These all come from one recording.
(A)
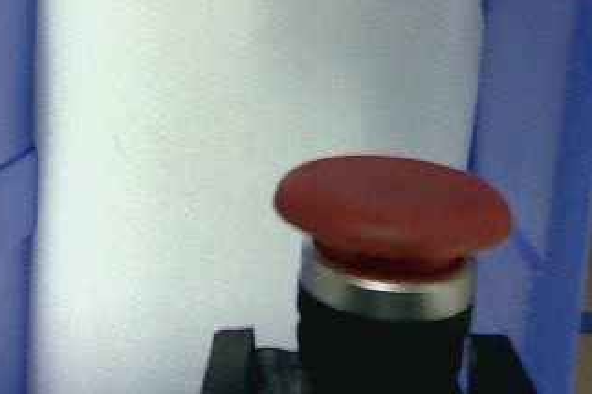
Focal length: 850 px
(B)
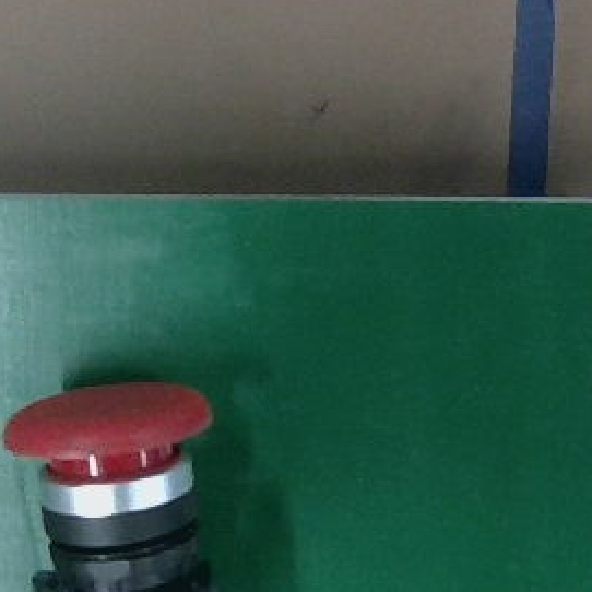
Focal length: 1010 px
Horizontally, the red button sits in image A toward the right.
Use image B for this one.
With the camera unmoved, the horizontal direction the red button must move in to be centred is right.
